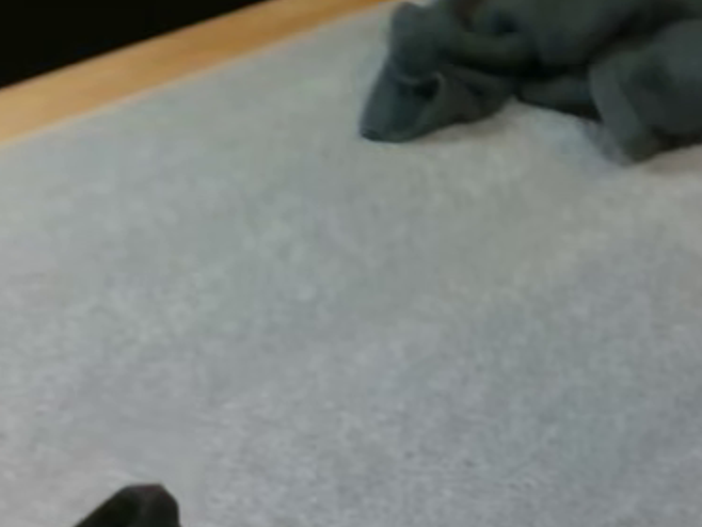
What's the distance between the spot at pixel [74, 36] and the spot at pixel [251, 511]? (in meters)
0.672 m
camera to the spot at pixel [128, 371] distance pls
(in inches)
20.7 in
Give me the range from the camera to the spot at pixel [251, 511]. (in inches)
18.4 in
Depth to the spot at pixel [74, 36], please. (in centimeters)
103.7 cm
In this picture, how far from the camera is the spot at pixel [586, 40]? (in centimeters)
65.3 cm
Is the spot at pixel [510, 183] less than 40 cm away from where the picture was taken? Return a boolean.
false
